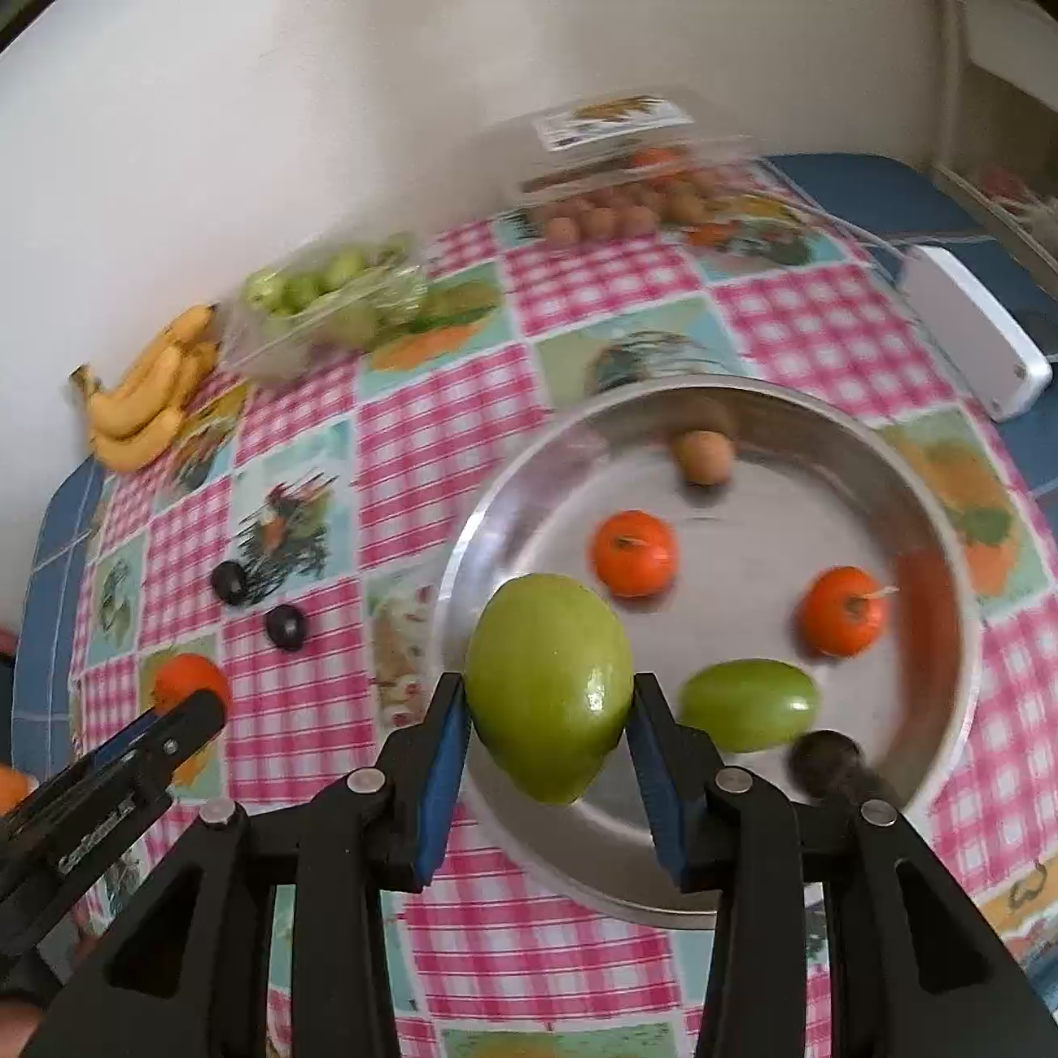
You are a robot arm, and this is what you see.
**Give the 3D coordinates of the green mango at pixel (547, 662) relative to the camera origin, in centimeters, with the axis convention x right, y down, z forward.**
(0.1, 2.2, 10.3)

